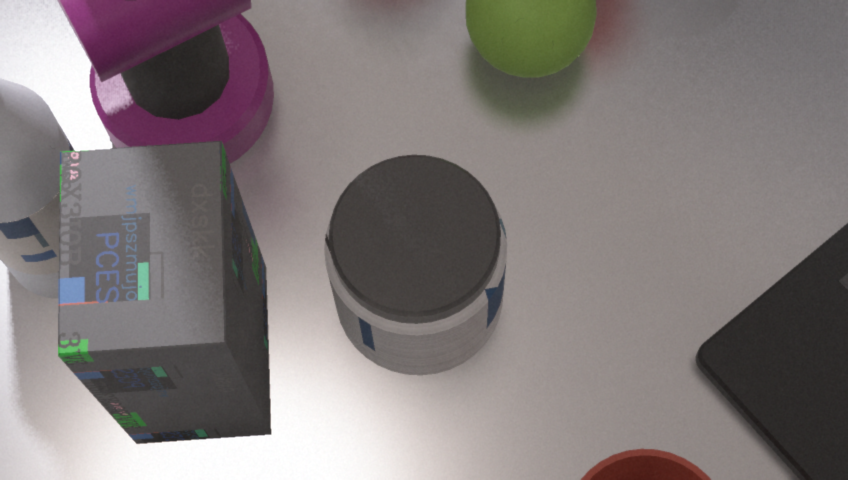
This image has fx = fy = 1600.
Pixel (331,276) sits 0.750 m from the camera.
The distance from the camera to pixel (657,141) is 0.856 m.
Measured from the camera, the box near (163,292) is 0.654 m away.
